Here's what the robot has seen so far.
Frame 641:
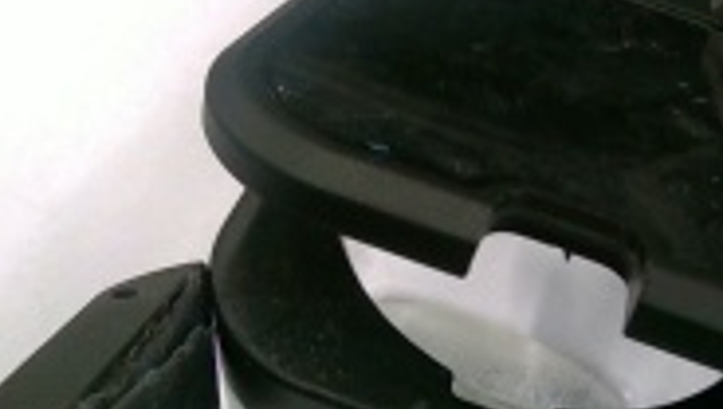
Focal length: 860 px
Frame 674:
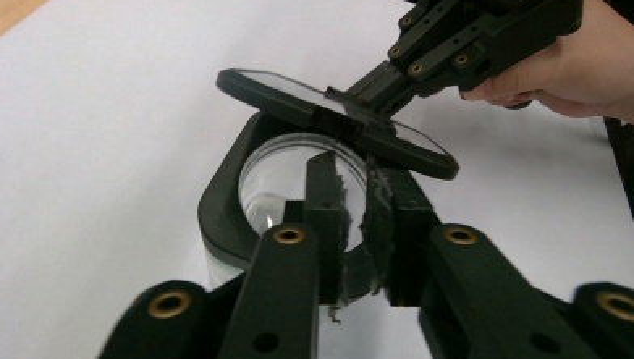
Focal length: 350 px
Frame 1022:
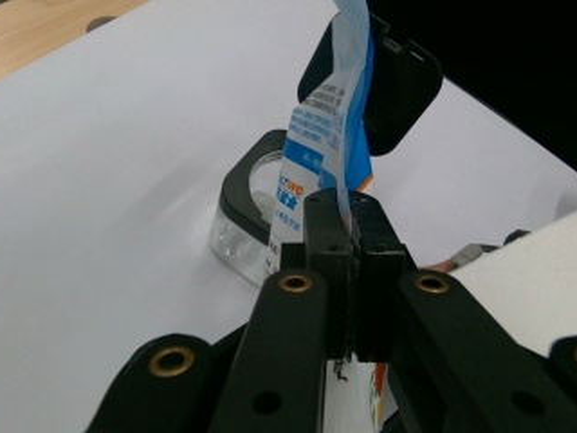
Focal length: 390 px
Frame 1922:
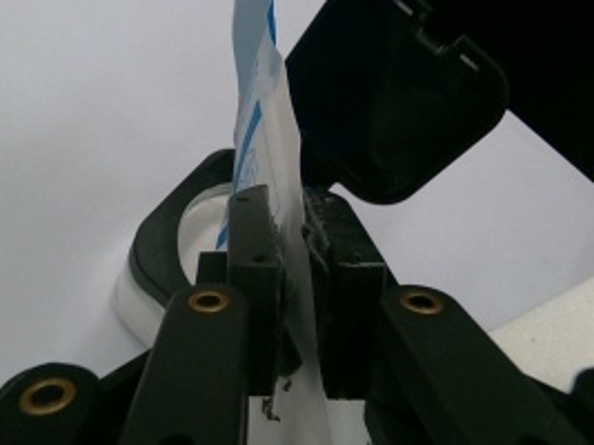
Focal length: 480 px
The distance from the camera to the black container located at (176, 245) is 17.7 cm.
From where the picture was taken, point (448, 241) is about 35.4 cm away.
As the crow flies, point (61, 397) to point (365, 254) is 5.3 cm.
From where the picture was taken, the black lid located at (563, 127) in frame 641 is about 8.3 cm away.
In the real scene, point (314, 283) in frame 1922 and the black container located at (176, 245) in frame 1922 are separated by 10.0 cm, point to point.
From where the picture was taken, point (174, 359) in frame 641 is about 8.3 cm away.
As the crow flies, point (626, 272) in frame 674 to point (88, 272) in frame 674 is 35.4 cm.
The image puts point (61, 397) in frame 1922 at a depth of 5.8 cm.
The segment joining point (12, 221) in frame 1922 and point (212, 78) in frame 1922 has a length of 15.9 cm.
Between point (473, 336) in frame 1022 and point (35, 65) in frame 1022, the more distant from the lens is point (35, 65) in frame 1022.
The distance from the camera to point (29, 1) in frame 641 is 25.1 cm.
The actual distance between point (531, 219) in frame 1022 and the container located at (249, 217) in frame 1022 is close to 33.5 cm.
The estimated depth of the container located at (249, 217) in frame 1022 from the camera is 22.4 cm.
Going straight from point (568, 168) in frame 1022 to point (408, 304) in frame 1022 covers 51.5 cm.
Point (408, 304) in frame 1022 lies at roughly 7.0 cm from the camera.
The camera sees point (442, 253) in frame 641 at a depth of 7.5 cm.
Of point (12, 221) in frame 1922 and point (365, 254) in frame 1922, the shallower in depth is point (365, 254) in frame 1922.
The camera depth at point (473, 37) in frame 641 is 9.3 cm.
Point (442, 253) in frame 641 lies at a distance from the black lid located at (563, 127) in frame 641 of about 1.9 cm.
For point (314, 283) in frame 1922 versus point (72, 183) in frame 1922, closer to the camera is point (314, 283) in frame 1922.
